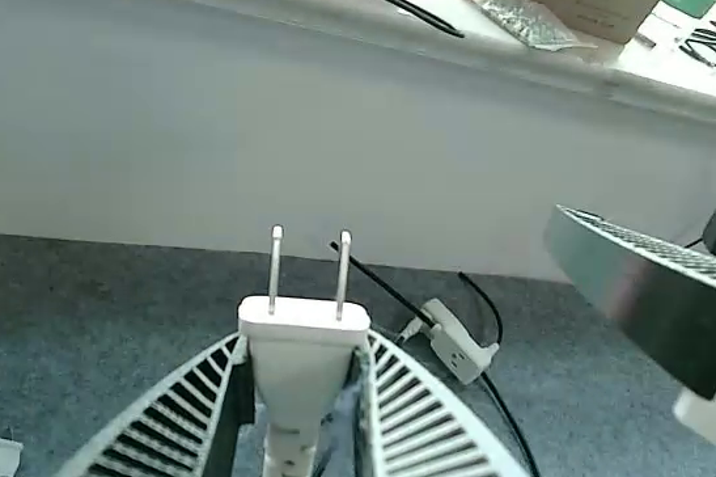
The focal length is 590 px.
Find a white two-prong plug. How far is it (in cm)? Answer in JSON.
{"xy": [304, 340], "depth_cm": 12.7}
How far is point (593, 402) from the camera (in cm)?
58.6
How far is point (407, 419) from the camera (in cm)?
10.0
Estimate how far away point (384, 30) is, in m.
0.420
